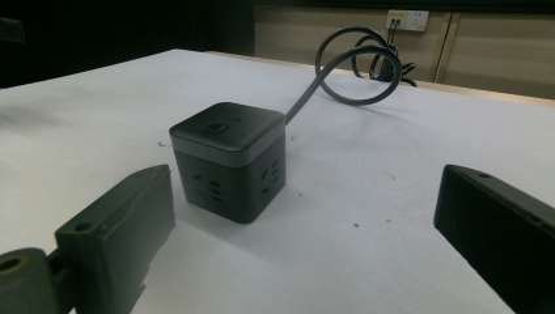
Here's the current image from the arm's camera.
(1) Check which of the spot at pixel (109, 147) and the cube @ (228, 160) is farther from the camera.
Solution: spot at pixel (109, 147)
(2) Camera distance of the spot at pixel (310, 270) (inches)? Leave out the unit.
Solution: 6.2
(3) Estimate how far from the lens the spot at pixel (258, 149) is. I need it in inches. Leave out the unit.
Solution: 6.7
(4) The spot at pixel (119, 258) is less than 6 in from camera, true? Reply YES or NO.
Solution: YES.
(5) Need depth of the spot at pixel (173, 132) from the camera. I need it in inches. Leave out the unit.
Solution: 7.0
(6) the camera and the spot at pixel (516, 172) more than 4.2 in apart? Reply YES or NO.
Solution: YES.
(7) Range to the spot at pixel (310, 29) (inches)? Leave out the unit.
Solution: 58.6
